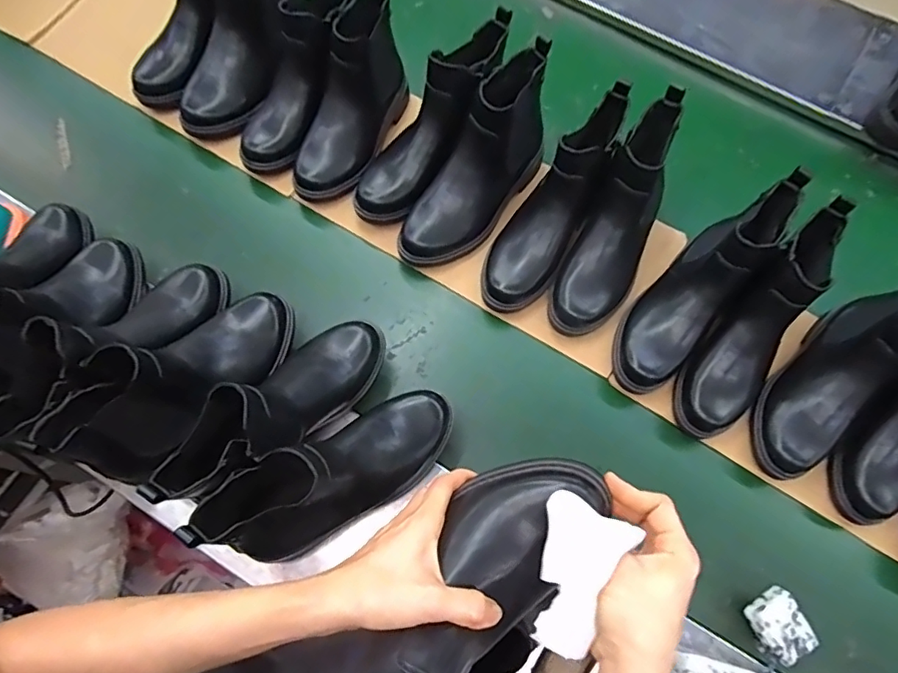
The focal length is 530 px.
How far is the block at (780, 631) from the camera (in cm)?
58.1
